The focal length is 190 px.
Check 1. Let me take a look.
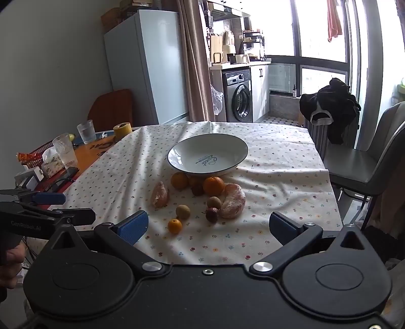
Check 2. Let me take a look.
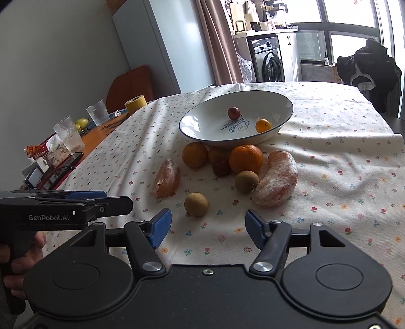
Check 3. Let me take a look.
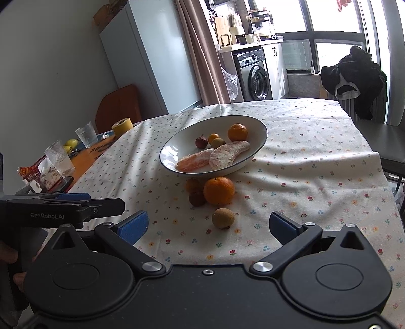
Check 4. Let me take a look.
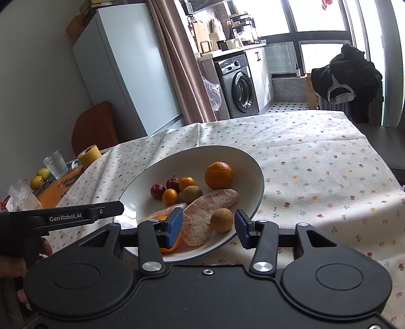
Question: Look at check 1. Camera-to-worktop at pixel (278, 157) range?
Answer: About 479 millimetres

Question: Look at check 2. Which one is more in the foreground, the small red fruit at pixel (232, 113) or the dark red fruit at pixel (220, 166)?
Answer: The dark red fruit

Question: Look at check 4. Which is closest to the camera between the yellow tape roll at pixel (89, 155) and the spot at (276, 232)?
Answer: The spot at (276, 232)

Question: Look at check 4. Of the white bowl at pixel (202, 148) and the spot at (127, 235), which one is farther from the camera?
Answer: The white bowl at pixel (202, 148)

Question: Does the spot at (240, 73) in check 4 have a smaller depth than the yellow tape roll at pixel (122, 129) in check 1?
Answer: No

